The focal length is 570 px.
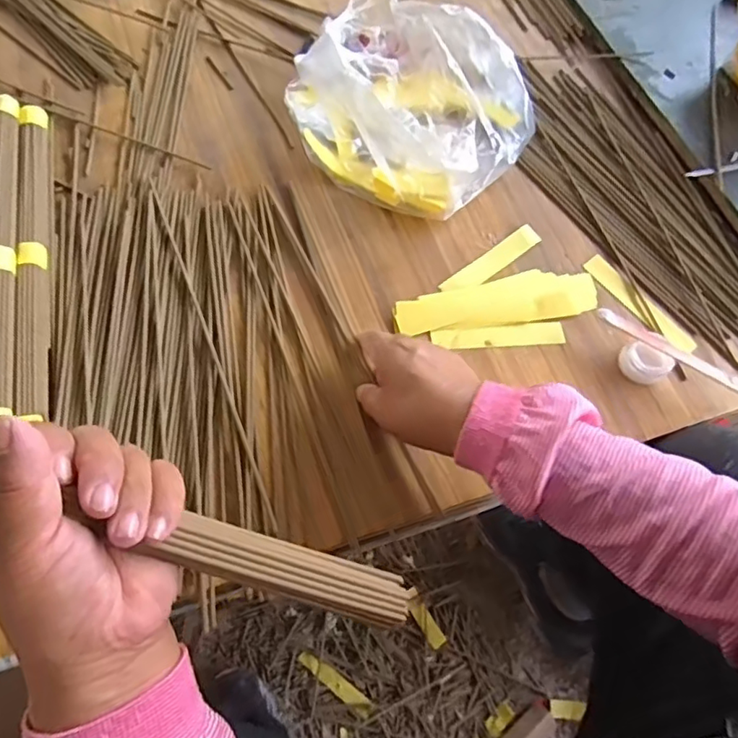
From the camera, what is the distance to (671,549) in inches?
11.50

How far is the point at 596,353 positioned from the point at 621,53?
0.373 metres

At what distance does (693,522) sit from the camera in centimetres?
28.7

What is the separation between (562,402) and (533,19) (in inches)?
20.98

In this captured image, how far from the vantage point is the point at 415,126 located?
417 mm

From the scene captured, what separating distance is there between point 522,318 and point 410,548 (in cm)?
44.5

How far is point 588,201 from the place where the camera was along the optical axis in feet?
1.727

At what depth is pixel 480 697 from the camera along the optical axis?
2.404ft

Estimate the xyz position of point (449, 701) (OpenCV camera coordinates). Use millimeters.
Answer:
(100, 415, 728)

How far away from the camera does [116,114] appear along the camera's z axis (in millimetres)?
521

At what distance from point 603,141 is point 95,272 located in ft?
1.598

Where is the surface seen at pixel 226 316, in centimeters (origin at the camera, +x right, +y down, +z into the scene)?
(-11.1, -4.1, 43.8)

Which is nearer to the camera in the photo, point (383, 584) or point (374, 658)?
point (383, 584)

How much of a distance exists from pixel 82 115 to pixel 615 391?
1.742 ft

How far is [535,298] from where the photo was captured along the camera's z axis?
0.472 metres

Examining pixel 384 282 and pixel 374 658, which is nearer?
pixel 384 282

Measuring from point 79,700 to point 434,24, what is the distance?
0.578 meters

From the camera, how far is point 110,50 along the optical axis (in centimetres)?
55.5

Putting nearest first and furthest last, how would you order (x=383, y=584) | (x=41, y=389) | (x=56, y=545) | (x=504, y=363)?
(x=56, y=545) < (x=383, y=584) < (x=41, y=389) < (x=504, y=363)

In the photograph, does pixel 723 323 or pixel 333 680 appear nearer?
pixel 723 323

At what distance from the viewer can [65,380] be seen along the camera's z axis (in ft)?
1.318

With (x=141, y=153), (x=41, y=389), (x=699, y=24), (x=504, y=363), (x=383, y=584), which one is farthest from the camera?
(x=699, y=24)

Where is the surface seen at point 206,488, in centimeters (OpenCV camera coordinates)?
(-11.0, 8.1, 38.4)
